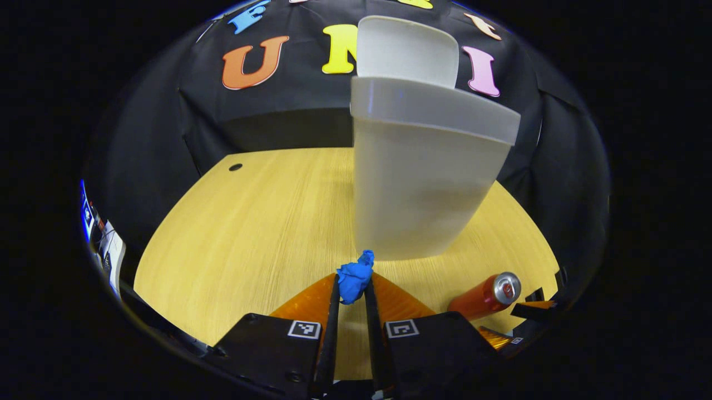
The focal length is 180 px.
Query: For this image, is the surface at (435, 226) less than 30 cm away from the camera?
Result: yes
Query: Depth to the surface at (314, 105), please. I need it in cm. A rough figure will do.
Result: 52
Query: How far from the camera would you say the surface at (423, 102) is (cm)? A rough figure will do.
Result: 11
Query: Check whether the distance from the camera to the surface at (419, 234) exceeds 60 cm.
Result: no
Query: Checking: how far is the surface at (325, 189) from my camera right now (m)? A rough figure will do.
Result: 0.44
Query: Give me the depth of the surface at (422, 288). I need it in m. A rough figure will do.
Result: 0.23
